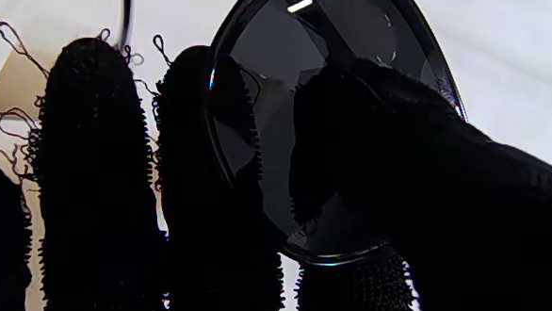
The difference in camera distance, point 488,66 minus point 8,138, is twenty-seven centimetres.
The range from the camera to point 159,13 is sixty centimetres.
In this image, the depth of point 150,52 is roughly fifty-seven centimetres.
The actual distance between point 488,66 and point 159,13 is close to forty-seven centimetres.
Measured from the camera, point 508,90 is seventy-five centimetres away.
